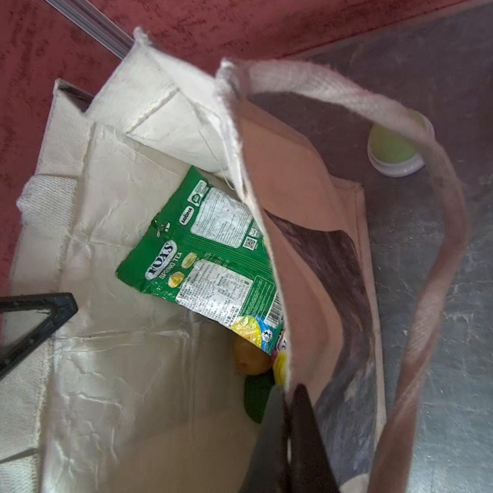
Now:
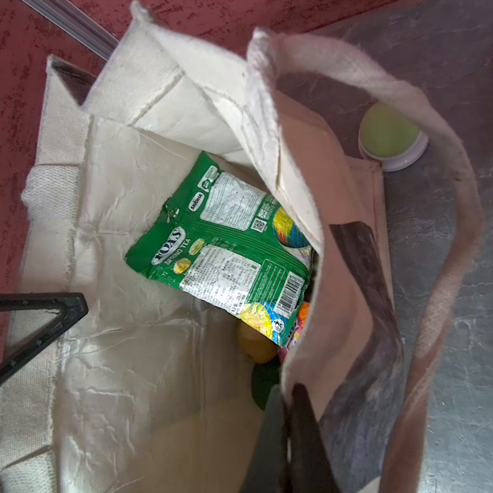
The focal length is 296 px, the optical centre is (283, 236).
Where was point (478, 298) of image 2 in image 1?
[476, 294]
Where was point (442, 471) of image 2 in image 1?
[439, 453]
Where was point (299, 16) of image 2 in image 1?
[314, 31]
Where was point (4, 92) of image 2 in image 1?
[41, 95]
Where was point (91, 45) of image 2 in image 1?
[119, 53]
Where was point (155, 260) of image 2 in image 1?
moved
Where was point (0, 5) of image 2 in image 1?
[40, 16]
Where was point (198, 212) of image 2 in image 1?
moved
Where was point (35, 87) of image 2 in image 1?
hidden
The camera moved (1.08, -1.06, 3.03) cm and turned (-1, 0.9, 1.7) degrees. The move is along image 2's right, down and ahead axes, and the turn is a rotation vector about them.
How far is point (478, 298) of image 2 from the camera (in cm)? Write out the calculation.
Match in image 1: (476, 294)
Lens distortion: small
Without the rotation = (476, 294) rotated by (1, -0.9, -1.7) degrees = (470, 283)
Shift in y = 283 − 298 = -15 px
Pixels from centre = 283 − 236 = 47 px
Depth = (focal length × move down − pixels from centre × move ahead) ÷ shift = (296 × (-1.06) − 47 × 3.03) ÷ (-15) = (-313.76 − 142.41) ÷ (-15) = -456.17 ÷ (-15) = 30.4 cm
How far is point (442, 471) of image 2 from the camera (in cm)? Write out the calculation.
Match in image 1: (439, 453)
Lens distortion: small, but non-square pixels can throw off triangulation
Depth by eye ≈ 29.4 cm
